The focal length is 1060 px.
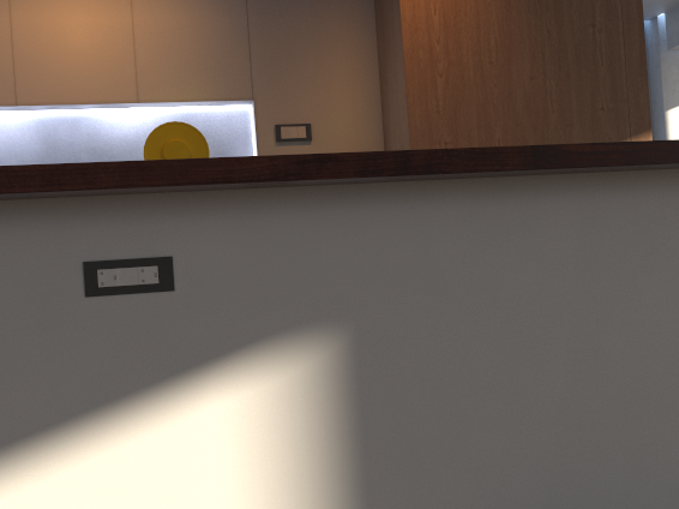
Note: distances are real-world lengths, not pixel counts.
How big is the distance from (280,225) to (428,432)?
519mm

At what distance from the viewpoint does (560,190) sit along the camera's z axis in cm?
223

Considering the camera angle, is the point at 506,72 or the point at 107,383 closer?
the point at 107,383

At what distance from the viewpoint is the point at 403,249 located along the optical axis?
2180mm

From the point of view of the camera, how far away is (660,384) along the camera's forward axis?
225 centimetres

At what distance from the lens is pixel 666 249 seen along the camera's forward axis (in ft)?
7.41

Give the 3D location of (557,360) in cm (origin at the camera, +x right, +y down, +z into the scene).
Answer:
(46, 23, 222)

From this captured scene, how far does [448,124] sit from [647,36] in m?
11.0

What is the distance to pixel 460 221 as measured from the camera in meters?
2.20

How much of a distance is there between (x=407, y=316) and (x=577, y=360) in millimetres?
384

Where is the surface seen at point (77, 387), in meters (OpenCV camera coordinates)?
(-0.49, 0.25, 2.09)

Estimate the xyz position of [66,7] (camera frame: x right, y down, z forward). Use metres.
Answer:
(-1.15, -1.05, 4.72)

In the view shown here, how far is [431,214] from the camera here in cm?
219

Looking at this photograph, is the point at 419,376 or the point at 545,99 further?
the point at 545,99

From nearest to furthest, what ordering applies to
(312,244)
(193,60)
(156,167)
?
(156,167) < (312,244) < (193,60)

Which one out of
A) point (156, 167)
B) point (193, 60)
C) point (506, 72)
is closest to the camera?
point (156, 167)

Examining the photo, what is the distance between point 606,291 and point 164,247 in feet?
3.01

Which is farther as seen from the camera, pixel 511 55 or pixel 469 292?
pixel 511 55

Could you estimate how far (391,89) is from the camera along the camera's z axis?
15.2 feet

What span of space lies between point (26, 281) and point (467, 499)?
0.96m

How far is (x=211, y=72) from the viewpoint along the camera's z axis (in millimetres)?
4798

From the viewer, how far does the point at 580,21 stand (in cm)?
445

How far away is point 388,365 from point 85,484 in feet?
2.01
